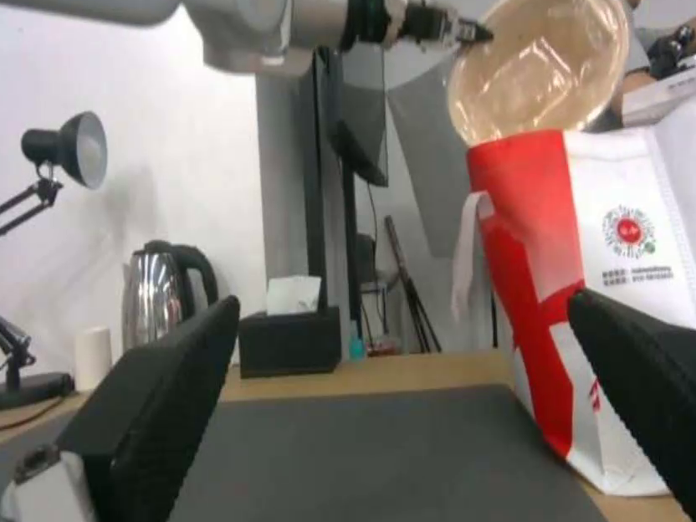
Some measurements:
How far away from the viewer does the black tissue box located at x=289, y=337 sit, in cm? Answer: about 85.7 cm
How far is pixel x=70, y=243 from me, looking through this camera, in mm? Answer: about 1090 mm
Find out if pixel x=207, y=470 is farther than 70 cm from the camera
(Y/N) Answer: N
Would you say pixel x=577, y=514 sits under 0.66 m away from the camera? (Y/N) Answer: Y
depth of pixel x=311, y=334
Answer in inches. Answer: about 33.5 in
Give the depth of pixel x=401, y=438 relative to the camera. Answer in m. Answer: about 0.516 m
